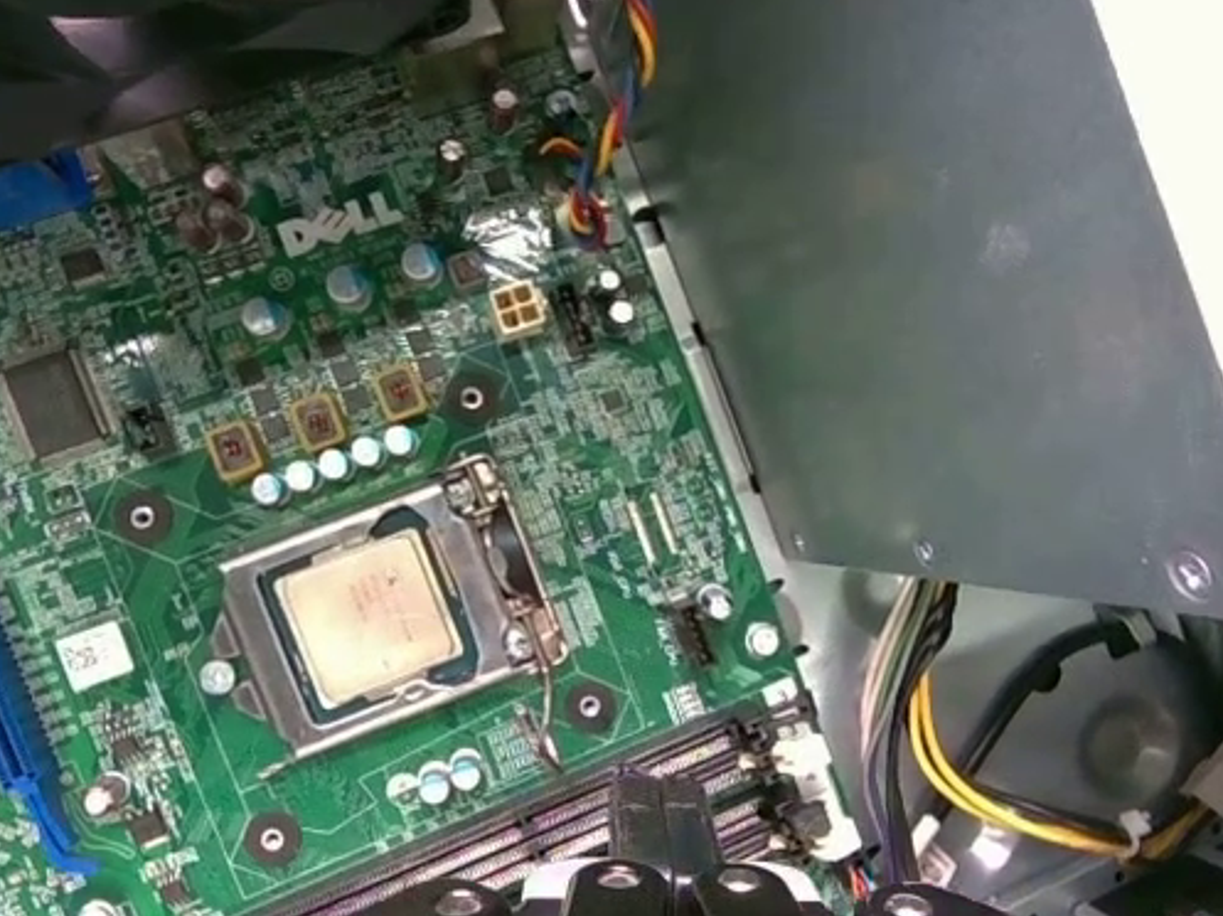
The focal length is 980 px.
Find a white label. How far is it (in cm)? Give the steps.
Pixel: (94, 658)
Edges: (65, 667), (127, 644)
Size in pixels = √((127 - 65)² + (667 - 644)²) = 66 px
Real size ≈ 1.4 cm
Distance from the camera = focal length · real size / size in pixels = 980 · 1.4 / 66 = 20.8 cm
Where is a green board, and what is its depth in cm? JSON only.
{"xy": [599, 439], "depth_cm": 22.5}
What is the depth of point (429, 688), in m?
0.215
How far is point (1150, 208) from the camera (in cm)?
9.3
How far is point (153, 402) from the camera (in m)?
0.209
